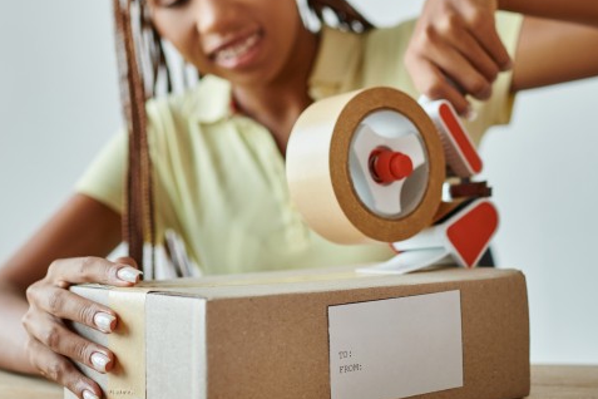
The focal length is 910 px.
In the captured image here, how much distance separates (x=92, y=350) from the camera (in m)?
0.68

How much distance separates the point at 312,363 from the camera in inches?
24.5

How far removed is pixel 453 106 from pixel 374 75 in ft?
1.74

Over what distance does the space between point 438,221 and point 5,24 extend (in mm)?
2215

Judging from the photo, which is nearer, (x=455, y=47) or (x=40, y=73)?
(x=455, y=47)

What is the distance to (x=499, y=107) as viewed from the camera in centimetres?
124

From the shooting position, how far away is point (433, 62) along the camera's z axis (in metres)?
0.77

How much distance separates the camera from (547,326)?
2.19 metres

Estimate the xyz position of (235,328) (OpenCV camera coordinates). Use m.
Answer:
(-0.04, 0.08, 0.58)

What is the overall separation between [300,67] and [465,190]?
0.61 meters

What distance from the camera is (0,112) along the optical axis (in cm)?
267

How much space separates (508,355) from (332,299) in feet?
0.64

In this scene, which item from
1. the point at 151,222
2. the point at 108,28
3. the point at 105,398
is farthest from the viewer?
the point at 108,28

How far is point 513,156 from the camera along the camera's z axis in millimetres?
2194

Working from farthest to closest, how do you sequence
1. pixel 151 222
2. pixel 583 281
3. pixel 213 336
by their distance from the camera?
pixel 583 281
pixel 151 222
pixel 213 336

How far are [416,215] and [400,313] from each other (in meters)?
0.10

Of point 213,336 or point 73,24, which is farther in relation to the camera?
point 73,24

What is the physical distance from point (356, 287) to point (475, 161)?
0.64 ft

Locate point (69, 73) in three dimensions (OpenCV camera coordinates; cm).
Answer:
(-66, -36, 259)

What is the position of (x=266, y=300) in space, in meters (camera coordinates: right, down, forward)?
(-0.02, 0.07, 0.60)

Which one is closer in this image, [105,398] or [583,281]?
[105,398]

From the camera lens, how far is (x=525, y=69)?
1.19 meters

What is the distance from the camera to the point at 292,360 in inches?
24.1
